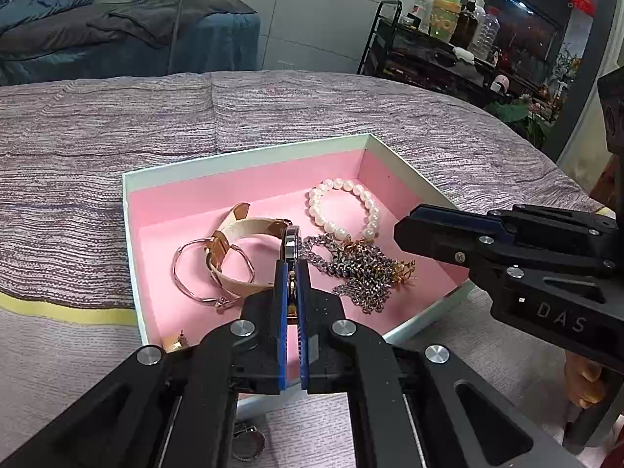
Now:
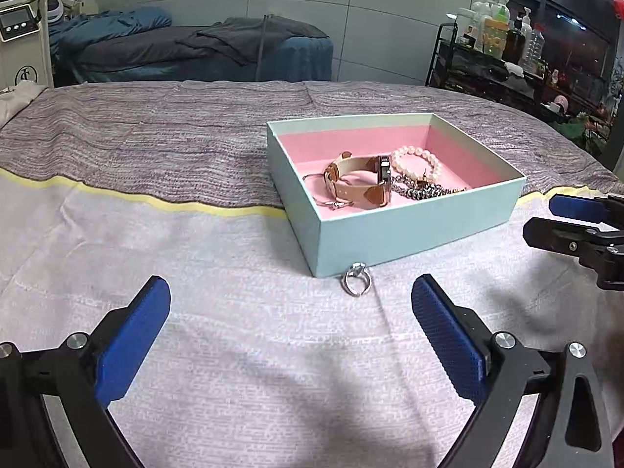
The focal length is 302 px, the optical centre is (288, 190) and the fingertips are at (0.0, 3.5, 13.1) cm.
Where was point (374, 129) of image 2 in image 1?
[284, 163]
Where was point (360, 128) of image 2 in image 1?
[262, 164]
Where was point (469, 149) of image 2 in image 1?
[416, 188]
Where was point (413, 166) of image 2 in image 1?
[340, 212]
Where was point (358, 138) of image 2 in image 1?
[261, 179]
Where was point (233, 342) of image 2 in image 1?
out of view
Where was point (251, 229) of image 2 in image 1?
[106, 352]
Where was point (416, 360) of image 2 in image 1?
out of view
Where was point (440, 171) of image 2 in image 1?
[377, 221]
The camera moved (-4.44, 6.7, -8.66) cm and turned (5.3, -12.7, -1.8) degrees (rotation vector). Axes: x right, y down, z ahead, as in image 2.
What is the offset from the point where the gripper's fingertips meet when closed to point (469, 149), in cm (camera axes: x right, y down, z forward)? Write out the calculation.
Same point in image 1: (416, 188)
Lens distortion: too large to triangulate
Depth by eye ≈ 26.6 cm
Right of the camera ≈ 18.5 cm
Down from the camera ≈ -4.2 cm
From the fingertips = (right, down, depth) − fingertips = (18.5, -4.2, 26.6) − (0.0, 3.5, 13.1) = (18.5, -7.7, 13.5) cm
Is that point where the fingertips would close? no
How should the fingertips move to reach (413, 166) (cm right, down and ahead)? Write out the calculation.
Same point in image 1: (340, 212)
Lens distortion: small
Without the rotation = (340, 212) rotated by (-5.3, 12.7, 1.8) degrees = (413, 246)
Disparity in y = 246 − 166 = 80 px
Pixels from centre = 246 − 190 = 56 px
Depth = (focal length × move down − pixels from centre × move ahead) / disparity = (302 × 6.7 − 56 × (-8.66)) / 80 = (2023.4 − (-484.96)) / 80 = 2508.36 / 80 = 31.4 cm
Right of the camera ≈ 13.8 cm
Down from the camera ≈ -2.6 cm
From the fingertips = (right, down, depth) − fingertips = (13.8, -2.6, 31.4) − (0.0, 3.5, 13.1) = (13.8, -6.1, 18.3) cm
Is that point where the fingertips would close? no
